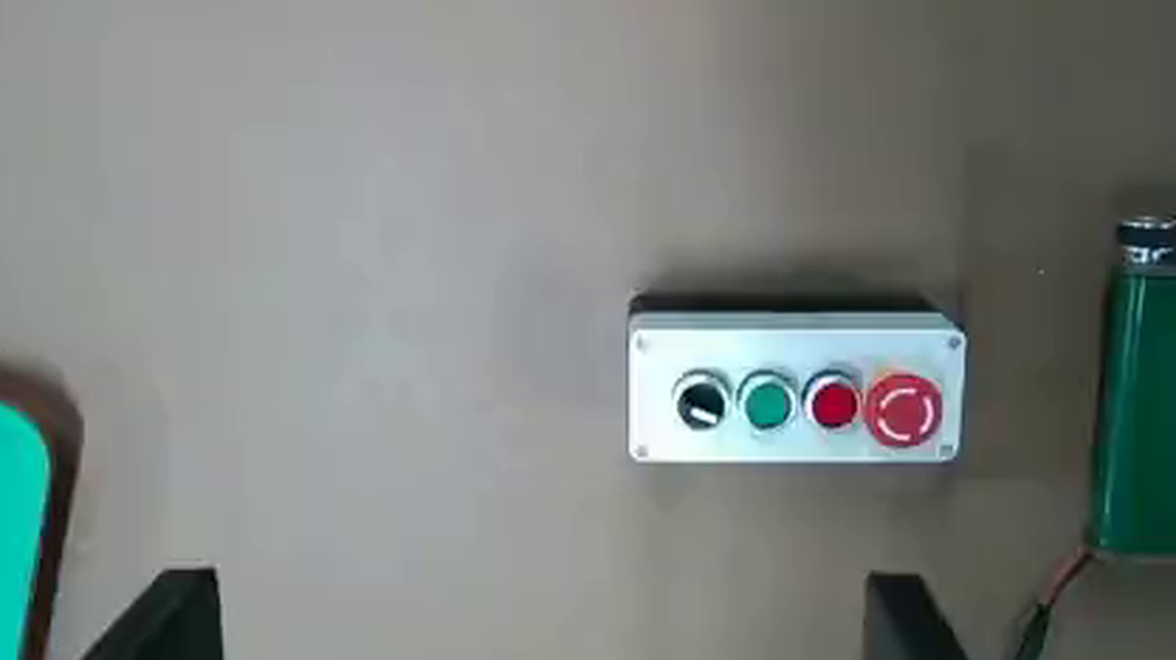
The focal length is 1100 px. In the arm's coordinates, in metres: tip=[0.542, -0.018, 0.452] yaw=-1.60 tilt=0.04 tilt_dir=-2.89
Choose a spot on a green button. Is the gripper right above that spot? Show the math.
Green button: at (768, 401)
Going straight down, the gripper lands at: (597, 189)
Error right in the image ≈ 0.086 m
Error up in the image ≈ -0.099 m
Image right, in the arm's axes = (cos(yaw), sin(yaw)) = (cos(-1.60), sin(-1.60)) = (-0.029, -1.000)
Image up, in the arm's axes = (-sin(yaw), cos(yaw)) = (1.000, -0.029)
Move = error right × image right + error up × image up = 0.086 × (-0.029, -1.000) + (-0.099) × (1.000, -0.029) = (-0.101, -0.083) m
Goal = tip + move = (0.542, -0.018) + (-0.101, -0.083) = (0.441, -0.101) m
Distance to move = √((-0.101)² + (-0.083)²) = 0.131 m
Lined up (within 0.02 m)? 0.131 ≥ 0.02, so no
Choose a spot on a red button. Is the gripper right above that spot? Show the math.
Red button: at (906, 401)
Going straight down, the gripper lands at: (597, 189)
Error right in the image ≈ 0.153 m
Error up in the image ≈ -0.097 m
Image right, in the arm's axes = (cos(yaw), sin(yaw)) = (cos(-1.60), sin(-1.60)) = (-0.029, -1.000)
Image up, in the arm's axes = (-sin(yaw), cos(yaw)) = (1.000, -0.029)
Move = error right × image right + error up × image up = 0.153 × (-0.029, -1.000) + (-0.097) × (1.000, -0.029) = (-0.101, -0.150) m
Goal = tip + move = (0.542, -0.018) + (-0.101, -0.150) = (0.441, -0.168) m
Distance to move = √((-0.101)² + (-0.150)²) = 0.181 m
Lined up (within 0.02 m)? 0.181 ≥ 0.02, so no
